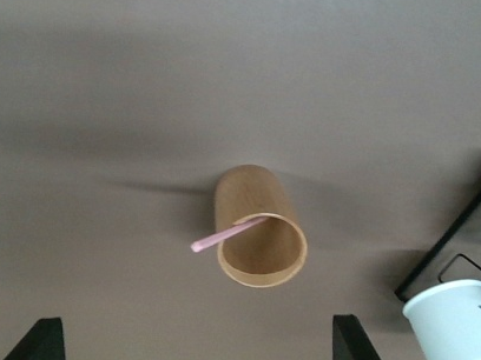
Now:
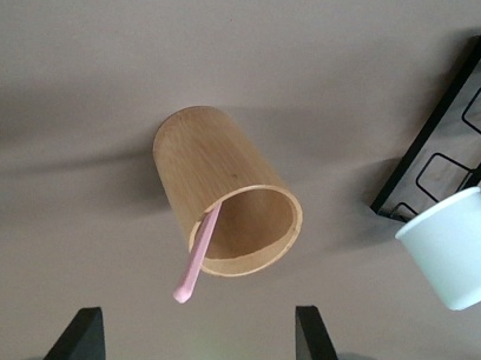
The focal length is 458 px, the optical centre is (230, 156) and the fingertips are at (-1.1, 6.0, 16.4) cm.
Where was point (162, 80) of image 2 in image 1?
[231, 140]
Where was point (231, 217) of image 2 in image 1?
[260, 249]
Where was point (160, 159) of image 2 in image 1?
[217, 194]
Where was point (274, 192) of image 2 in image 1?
[286, 224]
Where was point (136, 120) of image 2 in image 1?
[207, 166]
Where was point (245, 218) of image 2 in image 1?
[270, 251]
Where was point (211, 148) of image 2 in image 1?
[252, 189]
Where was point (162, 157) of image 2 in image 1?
[219, 193]
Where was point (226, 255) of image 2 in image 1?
[246, 271]
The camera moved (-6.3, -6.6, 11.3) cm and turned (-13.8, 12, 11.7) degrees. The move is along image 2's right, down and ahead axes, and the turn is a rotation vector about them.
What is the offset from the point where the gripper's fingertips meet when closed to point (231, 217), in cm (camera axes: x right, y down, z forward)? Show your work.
Match in image 1: (260, 249)
Lens distortion: small
Without the rotation = (260, 249) rotated by (13.8, -12, -11.7) degrees = (171, 140)
Shift in y = 140 − 217 = -77 px
Pixels from centre = 140 − 156 = -16 px
Depth = (focal length × move down − pixels from centre × move ahead) ÷ shift = (458 × (-6.6) − (-16) × 11.3) ÷ (-77) = (-3022.8 − (-180.8)) ÷ (-77) = -2842 ÷ (-77) = 36.9 cm
Right of the camera = (x − centre x) × depth ÷ focal length = (231 − 230) × 36.9 ÷ 458 = 0.1 cm
Down from the camera = (y − centre y) × depth ÷ focal length = (217 − 156) × 36.9 ÷ 458 = 4.9 cm
From the fingertips = (right, down, depth) − fingertips = (0.1, 4.9, 36.9) − (-1.1, 6.0, 16.4) = (1.2, -1.1, 20.5) cm
Is that point where the fingertips would close? no
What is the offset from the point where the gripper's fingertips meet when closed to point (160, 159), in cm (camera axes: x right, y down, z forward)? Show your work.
Match in image 1: (217, 194)
Lens distortion: small
Without the rotation = (217, 194) rotated by (13.8, -12, -11.7) degrees = (115, 95)
Shift in y = 95 − 159 = -64 px
Pixels from centre = 95 − 156 = -61 px
Depth = (focal length × move down − pixels from centre × move ahead) ÷ shift = (458 × (-6.6) − (-61) × 11.3) ÷ (-64) = (-3022.8 − (-689.3)) ÷ (-64) = -2333.5 ÷ (-64) = 36.5 cm
Right of the camera = (x − centre x) × depth ÷ focal length = (160 − 230) × 36.5 ÷ 458 = -5.6 cm
Down from the camera = (y − centre y) × depth ÷ focal length = (159 − 156) × 36.5 ÷ 458 = 0.2 cm
From the fingertips = (right, down, depth) − fingertips = (-5.6, 0.2, 36.5) − (-1.1, 6.0, 16.4) = (-4.5, -5.8, 20.1) cm
Is that point where the fingertips would close? no
